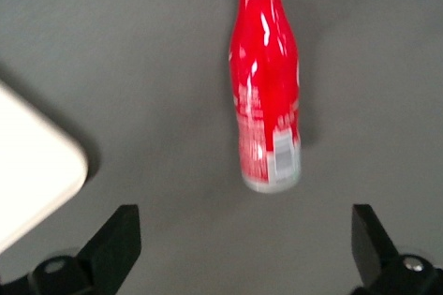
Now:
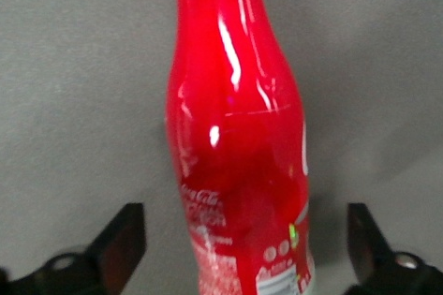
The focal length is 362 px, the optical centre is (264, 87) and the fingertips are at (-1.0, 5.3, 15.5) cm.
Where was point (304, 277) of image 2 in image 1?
[296, 140]
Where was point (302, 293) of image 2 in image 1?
[295, 148]
